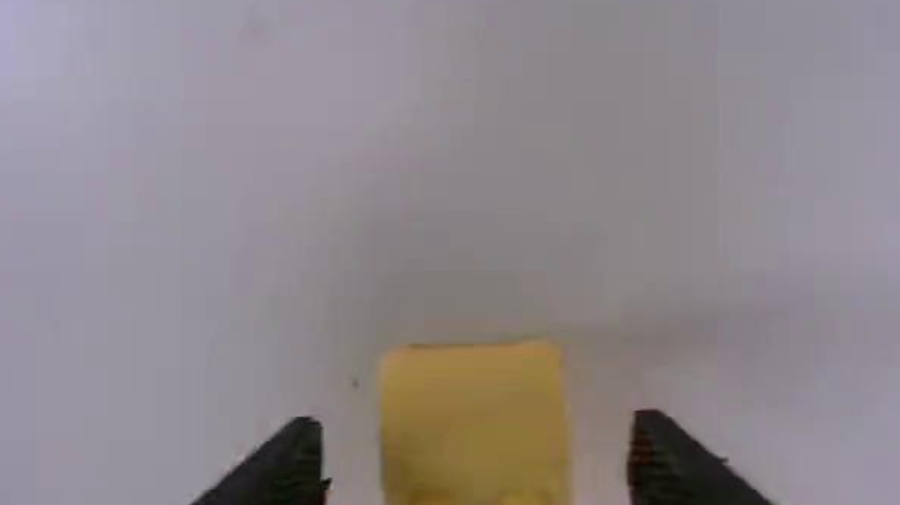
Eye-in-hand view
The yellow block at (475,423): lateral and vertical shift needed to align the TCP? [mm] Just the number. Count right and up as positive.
-1, +10
